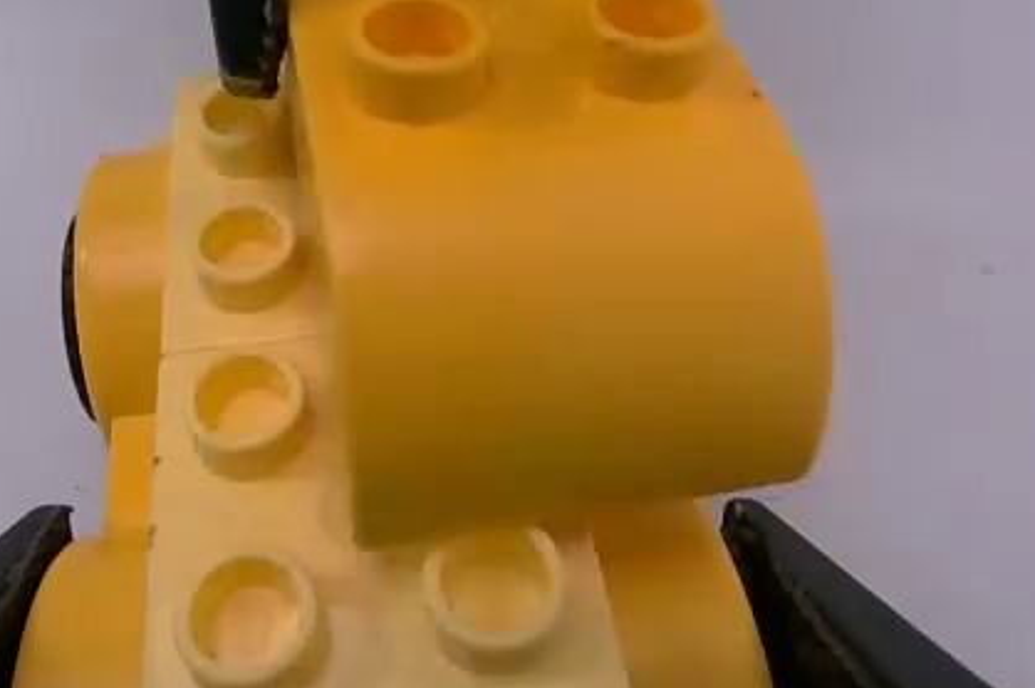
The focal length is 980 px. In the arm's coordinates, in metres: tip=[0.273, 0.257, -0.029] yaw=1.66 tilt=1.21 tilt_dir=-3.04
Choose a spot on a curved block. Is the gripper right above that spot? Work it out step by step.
Curved block: at (585, 270)
Spot straight below the gripper: (406, 562)
Error right in the picture ≈ 0.013 m
Error up in the picture ≈ 0.000 m
Picture right, in the arm's axes = (cos(yaw), sin(yaw)) = (cos(1.66), sin(1.66)) = (-0.089, 0.996)
Picture up, in the arm's axes = (-sin(yaw), cos(yaw)) = (-0.996, -0.089)
Move = error right * picture right + error up * picture up = 0.013 * (-0.089, 0.996) + 0.000 * (-0.996, -0.089) = (-0.001, 0.013) m
Target = tip + move = (0.273, 0.257) + (-0.001, 0.013) = (0.272, 0.270) m
Length of the move = sqrt((-0.001)^2 + 0.013^2) = 0.013 m
Lined up (within 0.02 m)? 0.013 < 0.02, so yes
